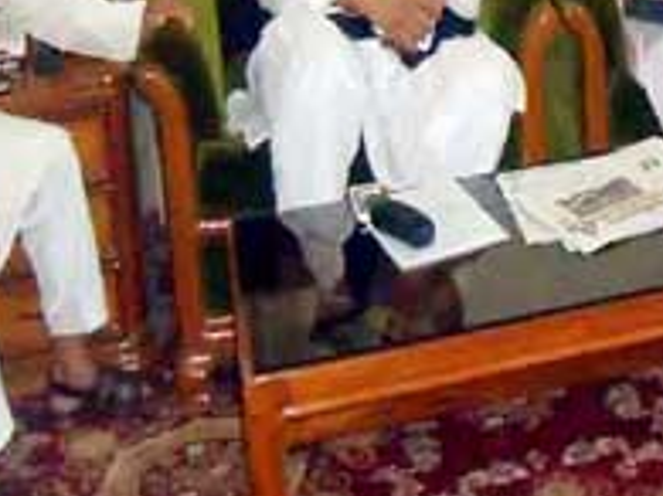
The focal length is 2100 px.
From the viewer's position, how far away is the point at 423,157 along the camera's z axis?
396 centimetres

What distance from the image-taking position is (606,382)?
3.88m

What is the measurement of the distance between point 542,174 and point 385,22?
2.19ft

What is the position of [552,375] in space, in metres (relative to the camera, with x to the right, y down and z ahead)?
(0.38, 0.22, 3.59)

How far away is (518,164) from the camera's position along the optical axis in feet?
13.1

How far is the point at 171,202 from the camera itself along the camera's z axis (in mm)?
3909

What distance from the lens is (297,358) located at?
297 centimetres

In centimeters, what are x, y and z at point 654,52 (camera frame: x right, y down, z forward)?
(63, -38, 409)

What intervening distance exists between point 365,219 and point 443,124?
62 cm

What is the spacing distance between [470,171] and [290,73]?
15.1 inches

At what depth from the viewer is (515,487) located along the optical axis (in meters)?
3.59

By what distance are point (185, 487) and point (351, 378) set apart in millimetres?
843

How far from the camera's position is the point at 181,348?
404 centimetres

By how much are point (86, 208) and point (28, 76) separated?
0.94ft

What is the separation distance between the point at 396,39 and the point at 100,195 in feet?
2.04

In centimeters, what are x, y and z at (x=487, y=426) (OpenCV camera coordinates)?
(28, 32, 379)

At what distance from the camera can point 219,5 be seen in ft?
14.7

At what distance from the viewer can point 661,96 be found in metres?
4.08
